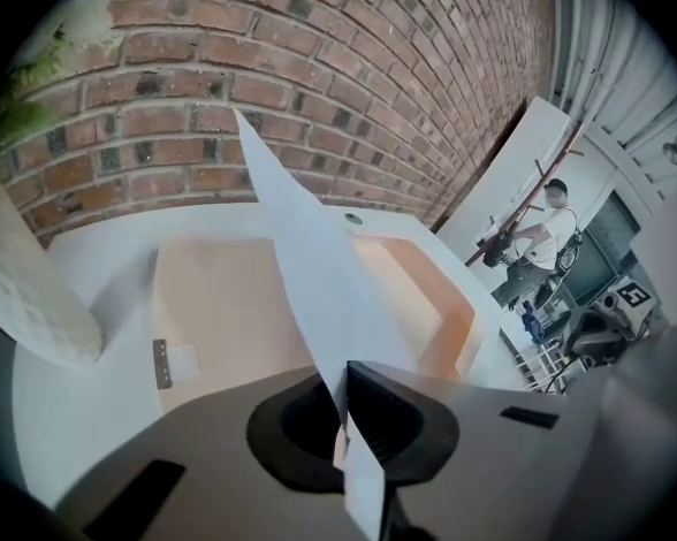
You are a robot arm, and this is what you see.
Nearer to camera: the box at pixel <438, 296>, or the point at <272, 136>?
The point at <272, 136>, I think.

